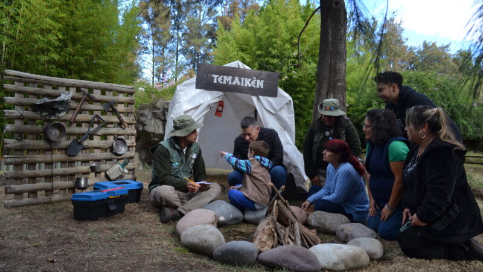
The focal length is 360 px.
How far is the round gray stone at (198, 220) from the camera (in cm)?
324.2
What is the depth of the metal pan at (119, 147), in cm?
480.9
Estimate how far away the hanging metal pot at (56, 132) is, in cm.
416.0
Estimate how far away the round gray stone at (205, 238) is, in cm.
277.5
